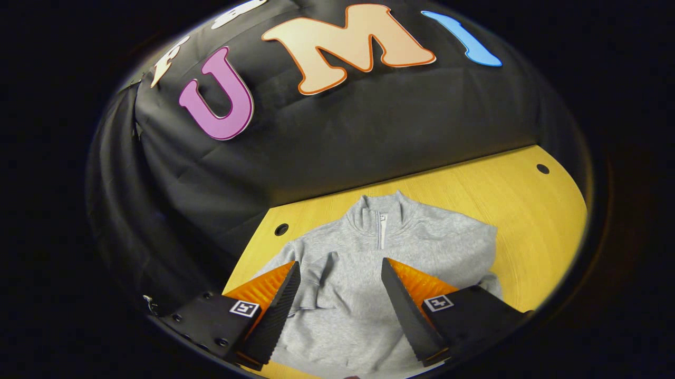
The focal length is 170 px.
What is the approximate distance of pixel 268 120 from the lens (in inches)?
14.44

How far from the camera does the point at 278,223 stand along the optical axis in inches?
19.31

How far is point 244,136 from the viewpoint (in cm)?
38.4

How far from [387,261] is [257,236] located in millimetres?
464

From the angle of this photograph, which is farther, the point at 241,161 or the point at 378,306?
the point at 241,161

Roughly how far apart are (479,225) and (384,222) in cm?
19.0

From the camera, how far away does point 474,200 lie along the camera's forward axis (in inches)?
10.91

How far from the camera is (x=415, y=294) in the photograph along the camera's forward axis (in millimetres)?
80

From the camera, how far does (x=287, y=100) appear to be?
0.329 m

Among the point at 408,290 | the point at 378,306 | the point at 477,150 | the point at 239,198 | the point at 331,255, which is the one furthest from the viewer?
the point at 239,198

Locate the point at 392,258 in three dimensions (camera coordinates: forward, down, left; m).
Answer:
(0.237, 0.115, -0.084)

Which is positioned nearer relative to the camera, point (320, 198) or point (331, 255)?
point (331, 255)

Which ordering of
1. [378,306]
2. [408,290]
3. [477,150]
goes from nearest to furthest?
[408,290] < [378,306] < [477,150]

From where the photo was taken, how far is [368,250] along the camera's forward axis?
0.894 feet

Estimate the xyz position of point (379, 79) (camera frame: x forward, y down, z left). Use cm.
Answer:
(27.7, -28.0, -9.0)

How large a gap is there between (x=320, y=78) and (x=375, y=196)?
354 millimetres

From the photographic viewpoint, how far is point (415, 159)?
0.396 meters

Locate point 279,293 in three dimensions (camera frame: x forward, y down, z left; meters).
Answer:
(0.086, 0.073, 0.038)

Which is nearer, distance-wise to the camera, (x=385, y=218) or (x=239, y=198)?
(x=385, y=218)

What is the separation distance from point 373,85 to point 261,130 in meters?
0.303

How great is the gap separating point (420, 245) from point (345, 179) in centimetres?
29.1

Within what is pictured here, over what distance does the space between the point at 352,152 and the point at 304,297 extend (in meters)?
0.366

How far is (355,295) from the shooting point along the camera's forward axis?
0.199 meters
